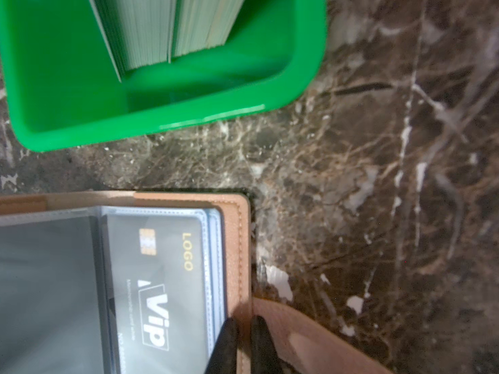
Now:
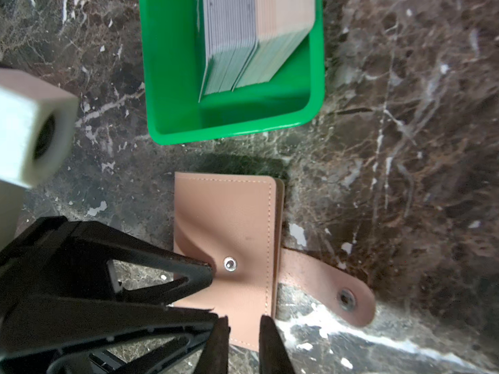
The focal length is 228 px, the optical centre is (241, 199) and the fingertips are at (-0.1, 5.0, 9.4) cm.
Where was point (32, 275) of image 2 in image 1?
out of view
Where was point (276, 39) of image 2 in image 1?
out of view
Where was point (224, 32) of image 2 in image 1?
out of view
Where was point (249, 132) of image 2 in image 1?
[194, 122]
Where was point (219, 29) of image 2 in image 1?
out of view
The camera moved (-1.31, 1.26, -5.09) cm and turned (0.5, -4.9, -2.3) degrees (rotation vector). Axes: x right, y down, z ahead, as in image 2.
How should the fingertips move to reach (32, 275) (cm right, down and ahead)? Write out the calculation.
Match in image 1: out of view, so can't triangulate
Depth by eye: about 9.5 cm
Right of the camera: about -8.8 cm
Down from the camera: about 3.0 cm
Offset = (right, down, depth) - fingertips = (-8.8, 3.0, 9.5) - (-0.1, 5.0, 9.4) = (-8.7, -2.0, 0.1) cm
Between the fingers? no
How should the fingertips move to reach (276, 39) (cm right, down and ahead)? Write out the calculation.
Match in image 1: out of view, so can't triangulate
Depth by eye: about 9.6 cm
Right of the camera: about 1.4 cm
Down from the camera: about -6.3 cm
Offset = (right, down, depth) - fingertips = (1.4, -6.3, 9.6) - (-0.1, 5.0, 9.4) = (1.5, -11.3, 0.2) cm
Between the fingers? no
